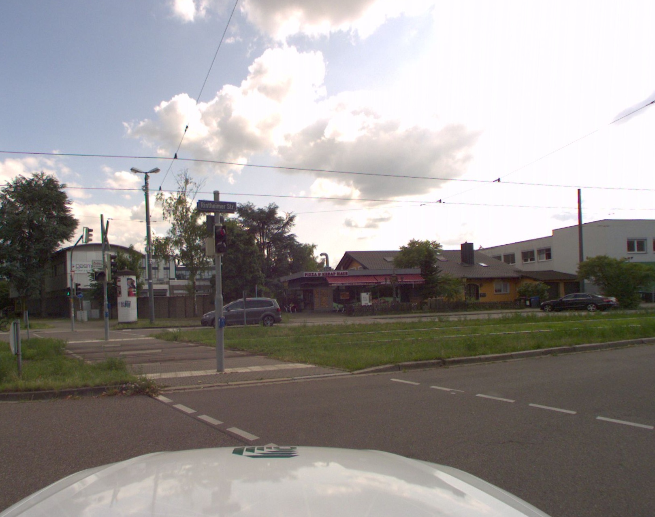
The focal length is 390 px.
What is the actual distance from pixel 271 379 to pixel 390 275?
110ft

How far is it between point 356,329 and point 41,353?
11.9 metres

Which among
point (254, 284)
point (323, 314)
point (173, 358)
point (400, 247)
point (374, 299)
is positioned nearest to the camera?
point (173, 358)

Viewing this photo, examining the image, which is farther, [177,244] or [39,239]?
[39,239]

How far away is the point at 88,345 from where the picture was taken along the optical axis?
13.3 metres

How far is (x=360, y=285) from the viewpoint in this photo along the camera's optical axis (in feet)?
140

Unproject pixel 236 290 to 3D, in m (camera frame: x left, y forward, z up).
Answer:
(7.94, 32.64, -2.69)

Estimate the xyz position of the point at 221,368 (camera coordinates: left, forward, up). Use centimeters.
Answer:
(216, 756, -219)

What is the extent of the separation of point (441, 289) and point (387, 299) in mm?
4998

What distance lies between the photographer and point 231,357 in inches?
382

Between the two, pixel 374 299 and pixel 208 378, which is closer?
pixel 208 378

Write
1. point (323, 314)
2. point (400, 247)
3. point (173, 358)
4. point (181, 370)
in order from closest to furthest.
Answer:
point (181, 370)
point (173, 358)
point (323, 314)
point (400, 247)

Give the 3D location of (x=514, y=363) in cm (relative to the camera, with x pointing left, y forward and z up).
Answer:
(-374, 873, -216)

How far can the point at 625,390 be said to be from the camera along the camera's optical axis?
663 centimetres

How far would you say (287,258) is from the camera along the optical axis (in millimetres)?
63028

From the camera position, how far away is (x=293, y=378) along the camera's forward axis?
23.1 feet

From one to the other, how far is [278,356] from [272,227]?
5728 centimetres

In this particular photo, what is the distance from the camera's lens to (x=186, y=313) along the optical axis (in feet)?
127

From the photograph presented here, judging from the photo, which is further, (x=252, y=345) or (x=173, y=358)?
(x=252, y=345)

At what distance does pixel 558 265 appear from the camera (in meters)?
55.9

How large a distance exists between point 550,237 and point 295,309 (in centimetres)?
3669

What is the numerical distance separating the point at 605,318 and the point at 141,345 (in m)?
22.1

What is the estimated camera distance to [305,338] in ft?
44.8
